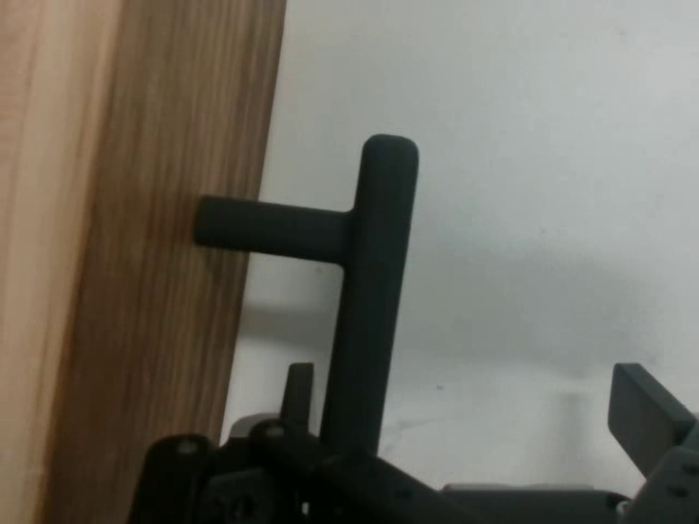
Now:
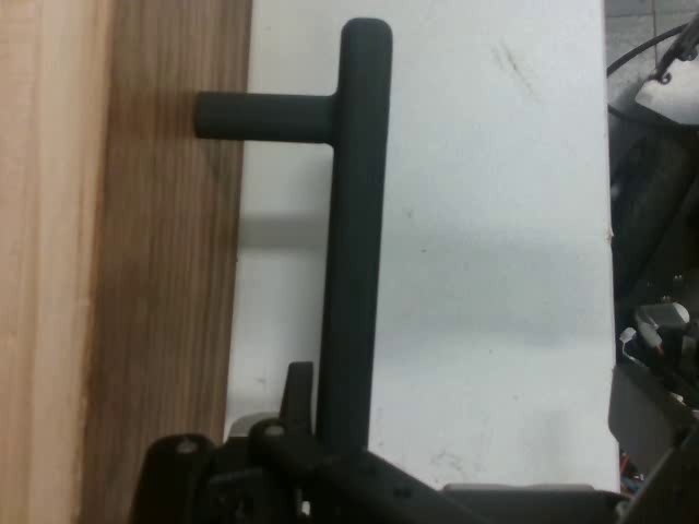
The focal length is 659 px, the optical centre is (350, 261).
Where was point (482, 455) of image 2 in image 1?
out of view
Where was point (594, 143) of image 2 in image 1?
out of view
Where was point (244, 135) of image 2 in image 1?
moved
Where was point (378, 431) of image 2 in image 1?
out of view
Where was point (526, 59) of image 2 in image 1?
out of view
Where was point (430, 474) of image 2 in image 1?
out of view
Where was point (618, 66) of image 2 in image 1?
out of view
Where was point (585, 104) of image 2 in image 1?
out of view
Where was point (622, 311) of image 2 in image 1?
out of view
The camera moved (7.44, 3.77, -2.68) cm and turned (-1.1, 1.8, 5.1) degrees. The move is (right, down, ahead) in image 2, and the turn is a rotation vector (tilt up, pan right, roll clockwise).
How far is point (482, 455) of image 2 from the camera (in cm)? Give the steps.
Same point in image 1: out of view, so can't triangulate
Depth by eye ~ 24.8 cm
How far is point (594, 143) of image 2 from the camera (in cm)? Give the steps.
Same point in image 1: out of view, so can't triangulate
Depth by eye ~ 24.9 cm
